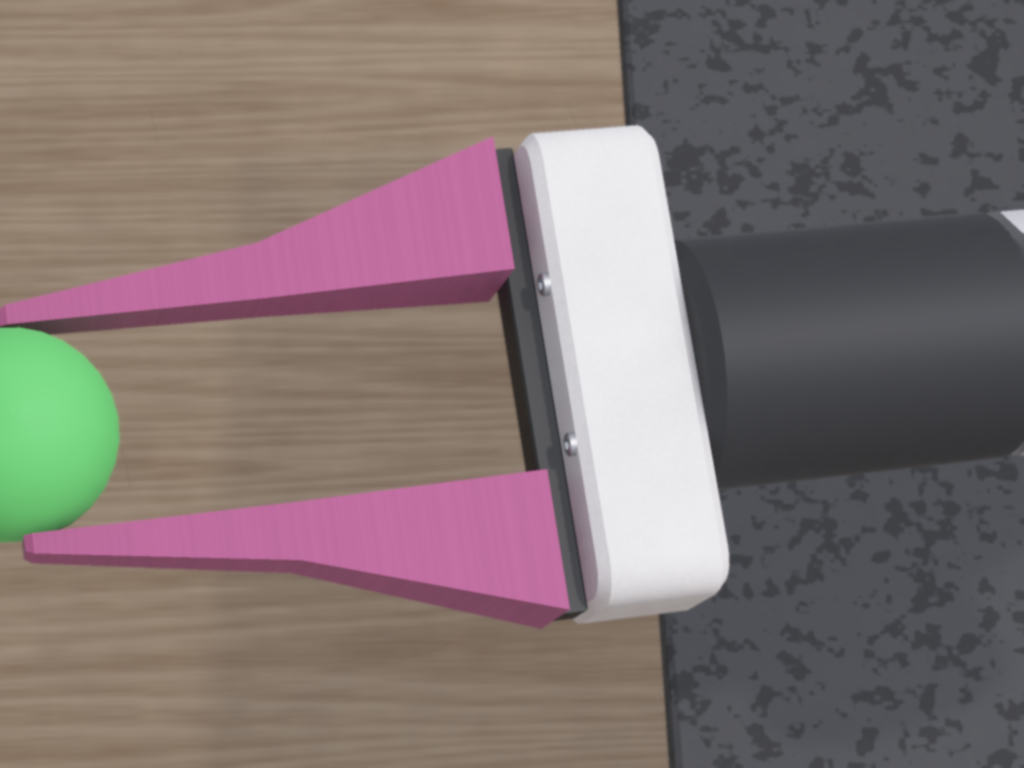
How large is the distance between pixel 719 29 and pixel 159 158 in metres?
0.848

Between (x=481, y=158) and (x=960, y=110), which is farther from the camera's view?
(x=960, y=110)

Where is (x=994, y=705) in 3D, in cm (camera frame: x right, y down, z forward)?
(14.7, 9.8, 78.6)

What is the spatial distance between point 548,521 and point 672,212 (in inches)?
15.54

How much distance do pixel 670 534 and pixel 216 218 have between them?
1.221 m

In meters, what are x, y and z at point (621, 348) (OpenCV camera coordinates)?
(0.022, -0.007, 0.528)

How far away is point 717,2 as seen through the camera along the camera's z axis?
966mm

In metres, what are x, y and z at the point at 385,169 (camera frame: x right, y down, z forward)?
(-0.085, -0.144, 1.738)

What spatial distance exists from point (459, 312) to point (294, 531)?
1152 mm

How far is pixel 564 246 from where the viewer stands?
53.1 centimetres

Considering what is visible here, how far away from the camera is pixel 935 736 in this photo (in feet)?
2.558

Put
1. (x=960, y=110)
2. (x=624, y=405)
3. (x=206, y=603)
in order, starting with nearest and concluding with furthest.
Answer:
(x=624, y=405), (x=960, y=110), (x=206, y=603)

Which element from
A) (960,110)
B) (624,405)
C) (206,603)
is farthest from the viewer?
(206,603)

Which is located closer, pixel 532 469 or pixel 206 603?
pixel 532 469

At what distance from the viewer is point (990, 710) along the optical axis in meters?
0.785

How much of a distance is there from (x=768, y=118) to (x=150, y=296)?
1.470 feet

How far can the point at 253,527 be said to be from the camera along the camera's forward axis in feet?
1.686

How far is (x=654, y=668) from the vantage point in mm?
1506

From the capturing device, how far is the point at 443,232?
534mm

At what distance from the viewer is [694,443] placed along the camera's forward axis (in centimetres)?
52.7

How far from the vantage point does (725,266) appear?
0.534m

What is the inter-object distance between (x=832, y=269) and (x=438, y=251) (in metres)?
0.082

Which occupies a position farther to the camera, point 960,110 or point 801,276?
point 960,110
